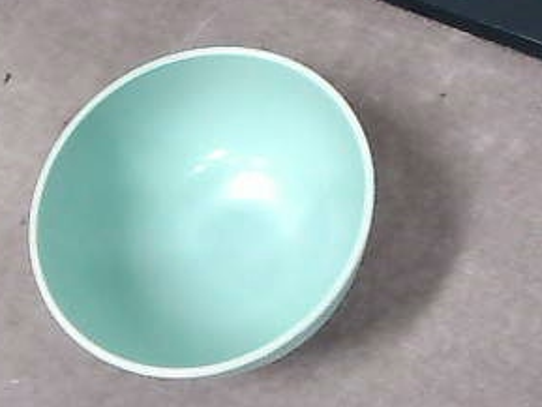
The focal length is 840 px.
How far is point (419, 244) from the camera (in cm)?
31.0
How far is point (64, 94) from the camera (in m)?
0.39
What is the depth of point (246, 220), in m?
0.33
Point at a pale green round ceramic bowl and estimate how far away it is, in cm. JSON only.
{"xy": [205, 212], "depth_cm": 33.3}
